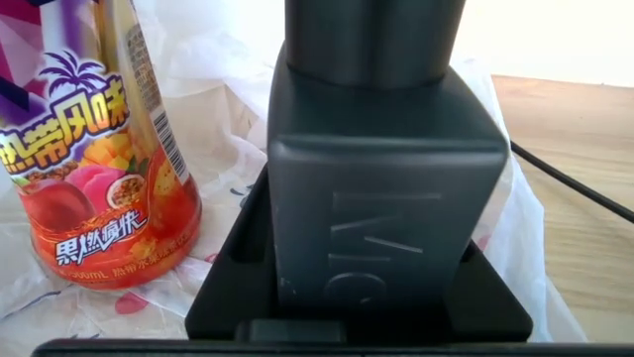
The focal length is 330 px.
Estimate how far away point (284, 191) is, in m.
0.054
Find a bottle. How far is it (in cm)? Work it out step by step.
Location: (388, 148)
Edges: (268, 159), (505, 159)
Span in the image = 505 - 268 = 237 px
True span ≈ 3.6 cm
Distance from the camera = focal length × true span / span in the image = 330 × 3.6 / 237 = 5.0 cm
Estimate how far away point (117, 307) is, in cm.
13.7
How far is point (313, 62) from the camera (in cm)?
6.2
